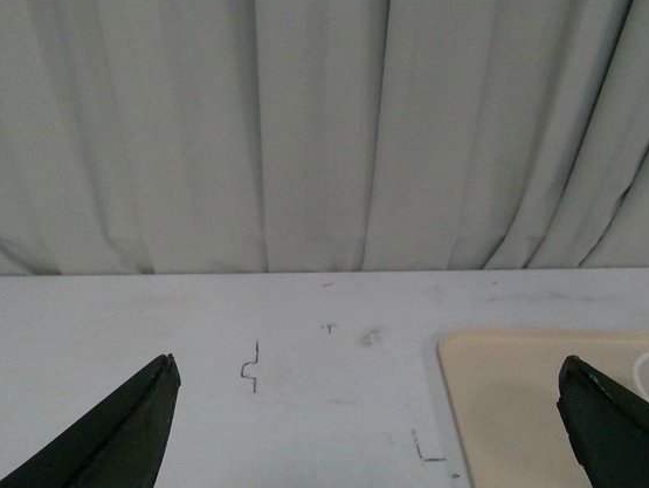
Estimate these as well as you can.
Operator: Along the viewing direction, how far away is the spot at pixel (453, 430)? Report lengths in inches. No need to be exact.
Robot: 15 inches
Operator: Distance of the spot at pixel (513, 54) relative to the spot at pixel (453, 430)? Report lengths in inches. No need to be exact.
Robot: 14 inches
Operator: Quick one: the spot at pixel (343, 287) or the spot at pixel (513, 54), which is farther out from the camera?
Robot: The spot at pixel (343, 287)
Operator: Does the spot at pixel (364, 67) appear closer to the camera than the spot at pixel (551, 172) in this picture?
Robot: Yes
